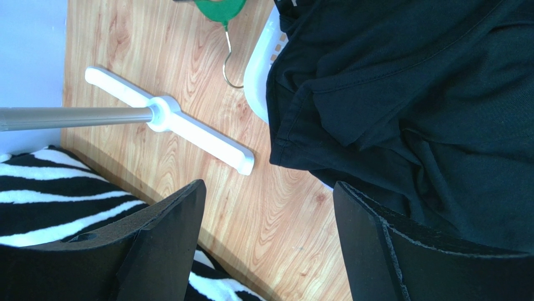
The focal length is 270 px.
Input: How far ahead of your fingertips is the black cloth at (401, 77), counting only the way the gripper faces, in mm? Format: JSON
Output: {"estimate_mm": 79}
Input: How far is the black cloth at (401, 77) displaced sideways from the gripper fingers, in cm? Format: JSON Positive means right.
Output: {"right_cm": 9.1}
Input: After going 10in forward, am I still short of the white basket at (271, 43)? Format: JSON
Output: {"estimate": false}
